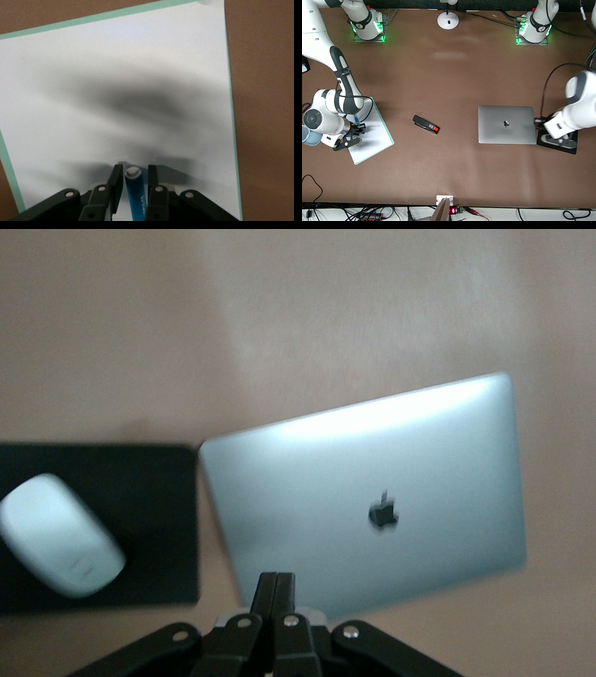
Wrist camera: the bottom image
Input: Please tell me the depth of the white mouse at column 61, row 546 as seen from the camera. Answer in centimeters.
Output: 30.4cm
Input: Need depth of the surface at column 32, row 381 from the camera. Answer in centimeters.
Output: 29.7cm
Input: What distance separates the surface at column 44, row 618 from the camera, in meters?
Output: 0.335m
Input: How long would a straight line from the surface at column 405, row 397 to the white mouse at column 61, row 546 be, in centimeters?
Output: 33.1cm
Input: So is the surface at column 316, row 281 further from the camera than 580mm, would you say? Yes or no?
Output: No
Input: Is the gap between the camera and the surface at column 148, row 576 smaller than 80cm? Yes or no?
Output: Yes
